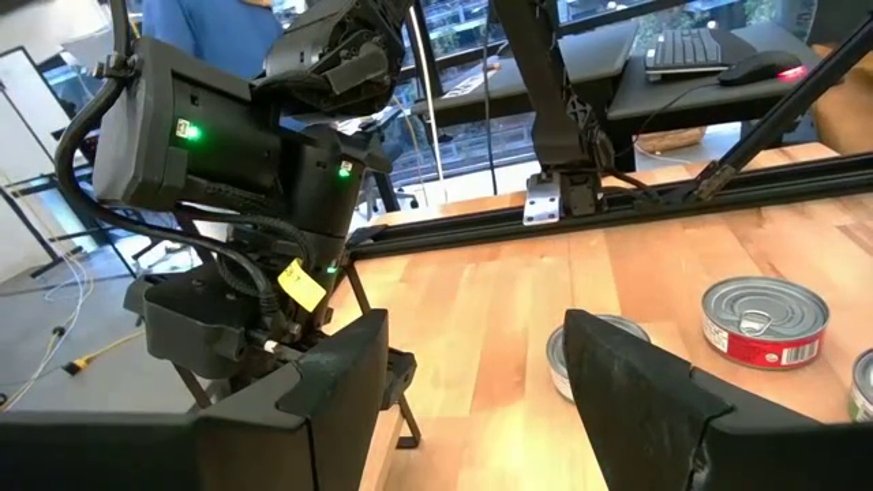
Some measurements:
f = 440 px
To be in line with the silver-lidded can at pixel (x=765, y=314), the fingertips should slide 9.9 inches to the right.
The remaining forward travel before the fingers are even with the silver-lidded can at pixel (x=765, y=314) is 8.6 inches.
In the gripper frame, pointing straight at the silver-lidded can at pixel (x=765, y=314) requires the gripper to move down.
